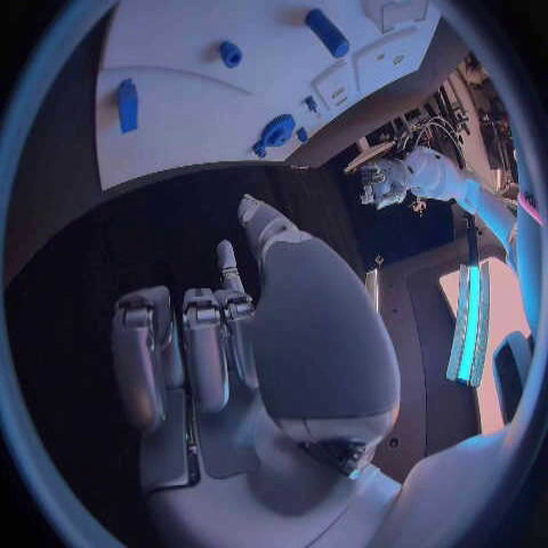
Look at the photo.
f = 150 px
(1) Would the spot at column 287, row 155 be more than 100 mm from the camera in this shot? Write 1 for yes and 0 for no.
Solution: 1
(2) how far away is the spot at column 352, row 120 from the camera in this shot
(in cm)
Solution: 29.5 cm
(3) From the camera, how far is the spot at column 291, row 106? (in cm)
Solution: 17.5 cm
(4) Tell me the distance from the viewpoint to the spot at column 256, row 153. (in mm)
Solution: 235 mm
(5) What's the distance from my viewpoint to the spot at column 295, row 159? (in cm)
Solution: 41.2 cm
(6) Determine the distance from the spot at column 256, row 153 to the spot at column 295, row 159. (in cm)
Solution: 23.2 cm
